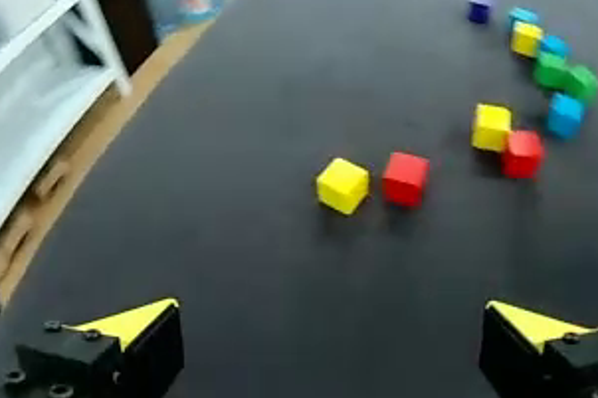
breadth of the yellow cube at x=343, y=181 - 1.6 in.
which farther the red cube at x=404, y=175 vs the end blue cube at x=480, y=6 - The end blue cube.
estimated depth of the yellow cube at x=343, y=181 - 13.6 in.
